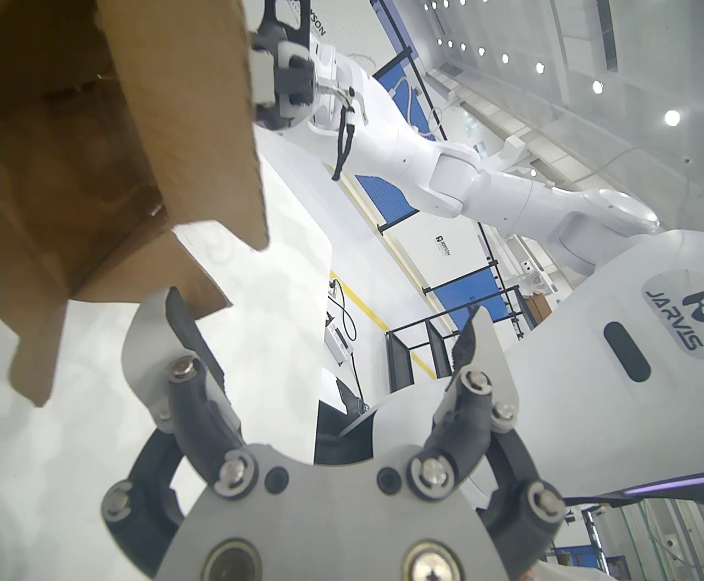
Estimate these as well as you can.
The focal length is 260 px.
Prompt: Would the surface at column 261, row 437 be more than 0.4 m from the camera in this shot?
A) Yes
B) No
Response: B

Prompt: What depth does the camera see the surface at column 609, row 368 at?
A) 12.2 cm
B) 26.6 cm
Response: B

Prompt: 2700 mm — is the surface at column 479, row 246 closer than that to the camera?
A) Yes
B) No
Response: B

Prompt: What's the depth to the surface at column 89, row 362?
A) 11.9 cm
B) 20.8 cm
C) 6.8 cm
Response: B

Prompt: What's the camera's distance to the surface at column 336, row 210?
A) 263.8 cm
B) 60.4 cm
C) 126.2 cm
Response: A

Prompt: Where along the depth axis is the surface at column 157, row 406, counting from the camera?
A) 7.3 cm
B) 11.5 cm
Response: A

